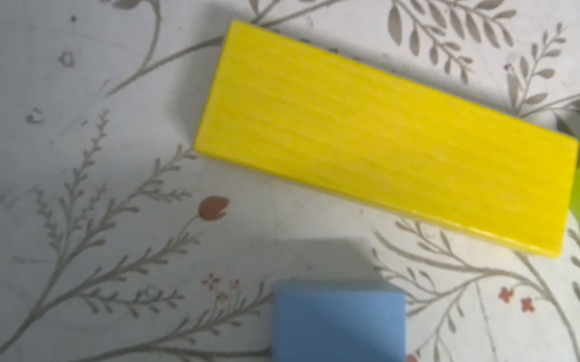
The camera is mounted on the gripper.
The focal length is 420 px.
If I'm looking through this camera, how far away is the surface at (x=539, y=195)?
From where the picture was taken, the surface at (x=539, y=195) is about 9.7 centimeters away.
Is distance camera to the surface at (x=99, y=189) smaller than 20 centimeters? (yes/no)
yes
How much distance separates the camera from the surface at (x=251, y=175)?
The distance between the lens and the surface at (x=251, y=175) is 10.6 centimeters.
